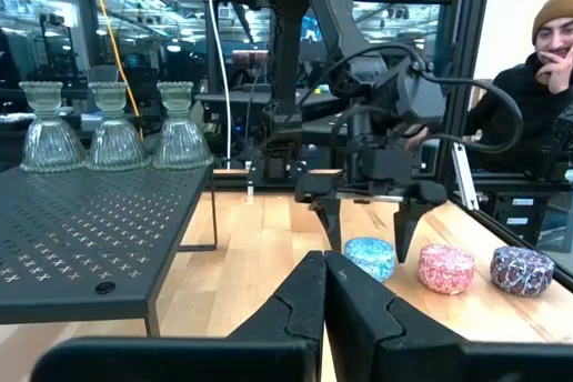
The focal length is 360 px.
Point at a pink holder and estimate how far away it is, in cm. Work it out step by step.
Pixel: (445, 262)
Edges: (419, 269), (473, 269)
Apparent span = 473 − 419 = 54 px
True span ≈ 5.9 cm
Depth = focal length × true span / apparent span = 360 × 5.9 / 54 = 39.3 cm
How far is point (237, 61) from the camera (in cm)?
274.2
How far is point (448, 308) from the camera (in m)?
0.395
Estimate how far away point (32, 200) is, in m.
0.306
